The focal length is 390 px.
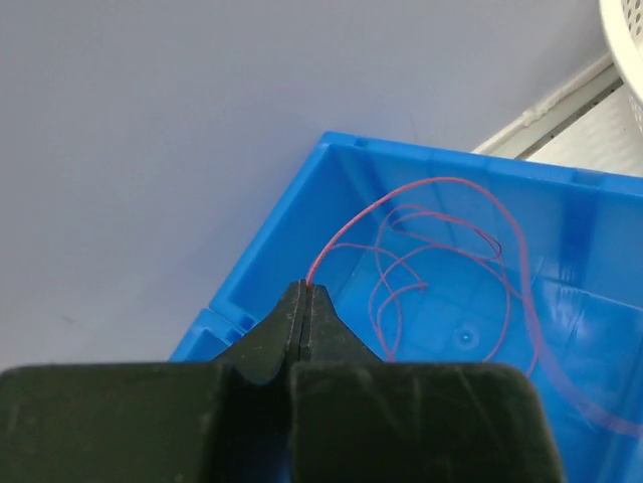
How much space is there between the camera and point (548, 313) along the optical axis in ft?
0.861

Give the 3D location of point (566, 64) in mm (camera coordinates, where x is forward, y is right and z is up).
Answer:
(354, 220, 166)

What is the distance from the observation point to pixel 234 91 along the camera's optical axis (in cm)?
24.2

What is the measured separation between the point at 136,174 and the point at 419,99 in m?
0.216

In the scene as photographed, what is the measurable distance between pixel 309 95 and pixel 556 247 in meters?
0.184

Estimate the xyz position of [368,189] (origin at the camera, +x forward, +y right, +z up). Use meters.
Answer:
(0.301, 0.033, 0.044)

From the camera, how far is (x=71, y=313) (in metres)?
0.289

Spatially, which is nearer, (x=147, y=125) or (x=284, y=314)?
(x=284, y=314)

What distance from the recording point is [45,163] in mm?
220

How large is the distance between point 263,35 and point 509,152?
246 mm

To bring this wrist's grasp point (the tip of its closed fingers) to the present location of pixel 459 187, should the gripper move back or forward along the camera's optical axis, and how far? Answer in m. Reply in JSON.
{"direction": "forward", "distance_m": 0.091}

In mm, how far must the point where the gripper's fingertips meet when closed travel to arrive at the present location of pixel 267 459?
91

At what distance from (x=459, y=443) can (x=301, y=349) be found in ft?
0.187

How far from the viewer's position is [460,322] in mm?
286

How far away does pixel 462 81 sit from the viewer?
1.039 feet

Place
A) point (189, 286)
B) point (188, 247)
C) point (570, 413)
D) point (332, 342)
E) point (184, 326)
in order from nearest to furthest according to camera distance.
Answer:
point (332, 342)
point (570, 413)
point (188, 247)
point (189, 286)
point (184, 326)

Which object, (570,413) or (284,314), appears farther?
(570,413)

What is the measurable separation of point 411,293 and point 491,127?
0.582 ft

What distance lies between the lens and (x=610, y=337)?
240mm

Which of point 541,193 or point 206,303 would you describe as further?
point 206,303

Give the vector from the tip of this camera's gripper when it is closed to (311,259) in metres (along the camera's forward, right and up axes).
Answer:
(0.150, -0.004, 0.007)

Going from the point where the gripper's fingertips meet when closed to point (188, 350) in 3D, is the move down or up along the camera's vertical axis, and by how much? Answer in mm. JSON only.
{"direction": "down", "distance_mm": 47}

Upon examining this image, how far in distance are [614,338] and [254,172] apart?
0.847 ft

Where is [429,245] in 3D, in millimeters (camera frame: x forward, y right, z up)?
(324, 86, 2)

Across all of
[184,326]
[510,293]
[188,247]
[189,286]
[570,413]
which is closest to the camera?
[570,413]

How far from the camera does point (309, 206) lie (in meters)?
0.281

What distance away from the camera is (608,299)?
9.81 inches
